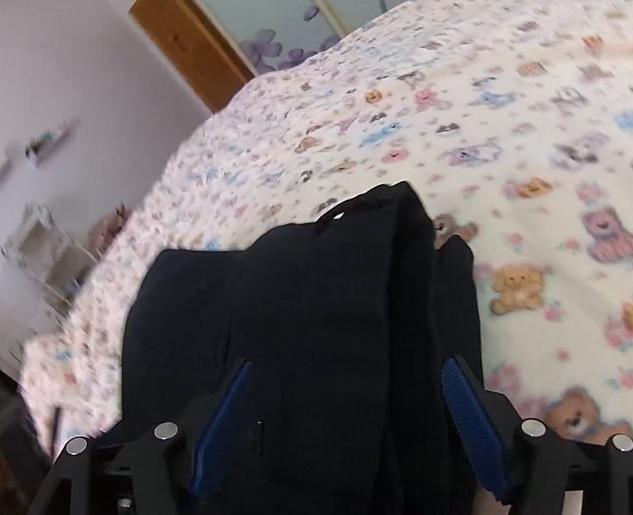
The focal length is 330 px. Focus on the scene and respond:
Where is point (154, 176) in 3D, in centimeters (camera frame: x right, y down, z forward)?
(-139.4, -69.8, 256.4)

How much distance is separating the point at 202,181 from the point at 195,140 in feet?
1.249

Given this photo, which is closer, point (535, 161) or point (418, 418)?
point (418, 418)

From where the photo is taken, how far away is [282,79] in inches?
37.13

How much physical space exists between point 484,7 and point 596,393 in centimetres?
79.9

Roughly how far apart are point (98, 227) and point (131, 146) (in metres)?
0.814

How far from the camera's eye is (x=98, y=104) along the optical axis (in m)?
2.153

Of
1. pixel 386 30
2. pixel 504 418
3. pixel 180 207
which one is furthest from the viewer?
pixel 386 30

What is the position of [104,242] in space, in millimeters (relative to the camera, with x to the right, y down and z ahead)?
(-1431, -119, 1928)

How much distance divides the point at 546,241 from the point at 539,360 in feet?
0.223

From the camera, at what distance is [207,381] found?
0.598ft

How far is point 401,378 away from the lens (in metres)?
0.118

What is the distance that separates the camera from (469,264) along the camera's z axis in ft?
0.508

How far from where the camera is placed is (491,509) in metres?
0.087

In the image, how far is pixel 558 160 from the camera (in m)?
0.171

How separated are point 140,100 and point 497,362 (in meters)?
3.282

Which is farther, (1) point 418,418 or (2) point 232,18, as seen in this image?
(2) point 232,18

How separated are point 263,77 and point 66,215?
182.0 centimetres

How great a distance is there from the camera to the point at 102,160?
7.147 feet

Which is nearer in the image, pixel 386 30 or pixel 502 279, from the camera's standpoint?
pixel 502 279

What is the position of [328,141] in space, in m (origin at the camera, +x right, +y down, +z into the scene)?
(0.014, -0.147, 0.405)

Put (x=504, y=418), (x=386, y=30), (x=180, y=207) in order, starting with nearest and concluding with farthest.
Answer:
(x=504, y=418)
(x=180, y=207)
(x=386, y=30)

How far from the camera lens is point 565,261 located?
0.131 m
